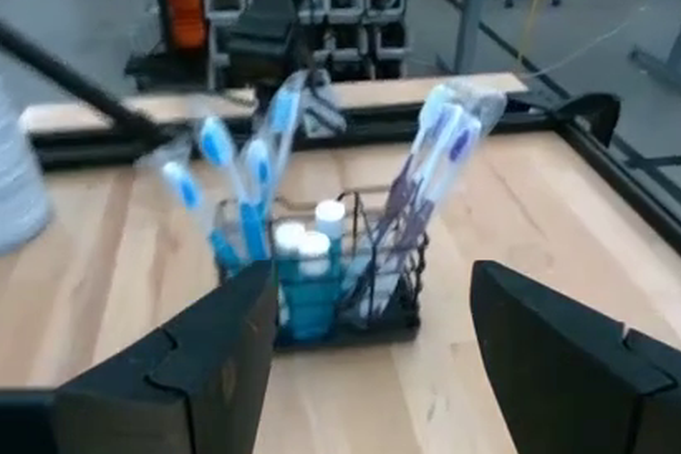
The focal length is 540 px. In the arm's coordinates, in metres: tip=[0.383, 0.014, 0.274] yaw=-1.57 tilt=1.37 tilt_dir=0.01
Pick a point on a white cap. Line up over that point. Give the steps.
White cap: pixel (315, 242)
Where the gripper would land: below the picture
Offset right in the picture ≈ -0.021 m
Offset up in the picture ≈ 0.219 m
Picture right, in the arm's axes = (cos(yaw), sin(yaw)) = (cos(-1.57), sin(-1.57)) = (0.001, -1.000)
Picture up, in the arm's axes = (-sin(yaw), cos(yaw)) = (1.000, 0.001)
Move = offset right · picture right + offset up · picture up = -0.021 · (0.001, -1.000) + 0.219 · (1.000, 0.001) = (0.219, 0.021) m
Target = tip + move = (0.383, 0.014) + (0.219, 0.021) = (0.602, 0.035) m
Length of the move = √(0.219² + 0.021²) = 0.220 m
Lined up before the move (within 0.02 m)? 0.220 ≥ 0.02, so no
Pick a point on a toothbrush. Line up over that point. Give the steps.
Toothbrush: pixel (216, 143)
Where the gripper would land: below the picture
Offset right in the picture ≈ -0.078 m
Offset up in the picture ≈ 0.211 m
Picture right, in the arm's axes = (cos(yaw), sin(yaw)) = (cos(-1.57), sin(-1.57)) = (0.001, -1.000)
Picture up, in the arm's axes = (-sin(yaw), cos(yaw)) = (1.000, 0.001)
Move = offset right · picture right + offset up · picture up = -0.078 · (0.001, -1.000) + 0.211 · (1.000, 0.001) = (0.211, 0.078) m
Target = tip + move = (0.383, 0.014) + (0.211, 0.078) = (0.594, 0.092) m
Length of the move = √(0.211² + 0.078²) = 0.225 m
Lined up before the move (within 0.02 m)? 0.225 ≥ 0.02, so no
